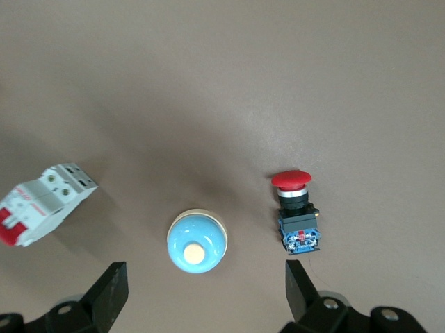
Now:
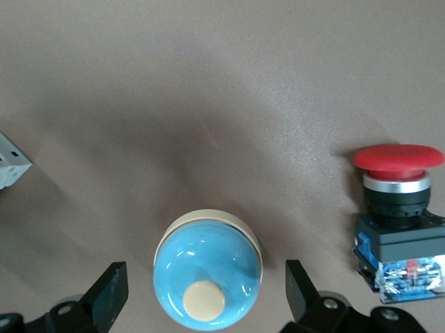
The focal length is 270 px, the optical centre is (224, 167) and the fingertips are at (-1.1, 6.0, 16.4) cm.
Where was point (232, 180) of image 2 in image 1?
[209, 192]
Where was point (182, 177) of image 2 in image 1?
[181, 191]
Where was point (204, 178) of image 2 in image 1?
[193, 191]
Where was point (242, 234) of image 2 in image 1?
[215, 221]
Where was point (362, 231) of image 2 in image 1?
[279, 218]
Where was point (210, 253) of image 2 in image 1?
[197, 231]
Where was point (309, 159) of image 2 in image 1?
[250, 180]
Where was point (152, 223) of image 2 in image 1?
[165, 217]
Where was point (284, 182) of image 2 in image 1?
[238, 193]
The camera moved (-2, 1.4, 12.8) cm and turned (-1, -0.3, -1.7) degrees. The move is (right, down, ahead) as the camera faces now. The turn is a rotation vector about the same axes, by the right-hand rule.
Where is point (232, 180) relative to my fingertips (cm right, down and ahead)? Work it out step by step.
Same point in image 1: (209, 192)
Lens distortion: small
Corrected for the turn = (209, 192) rotated by (1, 0.3, 1.7) degrees = (210, 187)
Shift in x = 210 - 232 = -22 px
Pixels from centre = 210 - 224 = -14 px
Depth = (focal length · move right - pixels from centre · move ahead) / shift = (270 · (-2) - (-14) · 12.8) / (-22) = (-540 - (-179.2)) / (-22) = -360.8 / (-22) = 16.4 cm
Right of the camera = (x - centre x) · depth / focal length = (232 - 224) · 16.4 / 270 = 0.5 cm
Down from the camera = (y - centre y) · depth / focal length = (180 - 167) · 16.4 / 270 = 0.8 cm
Offset = (right, down, depth) - fingertips = (0.5, 0.8, 16.4) - (-1.1, 6.0, 16.4) = (1.6, -5.2, 0.0) cm
If I closed now, would that point be between the fingertips? no
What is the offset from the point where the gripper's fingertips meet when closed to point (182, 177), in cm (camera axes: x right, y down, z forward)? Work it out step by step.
Same point in image 1: (181, 191)
Lens distortion: small
Corrected for the turn = (181, 191) rotated by (1, 0.3, 1.7) degrees = (182, 185)
Shift in y = 185 - 177 = 8 px, too small to triangulate
Depth by eye ≈ 15.7 cm
Right of the camera = (x - centre x) · depth / focal length = (182 - 224) · 15.7 / 270 = -2.4 cm
Down from the camera = (y - centre y) · depth / focal length = (177 - 167) · 15.7 / 270 = 0.6 cm
Offset = (right, down, depth) - fingertips = (-2.4, 0.6, 15.7) - (-1.1, 6.0, 16.4) = (-1.3, -5.4, -0.7) cm
If I closed now, would that point be between the fingertips? no
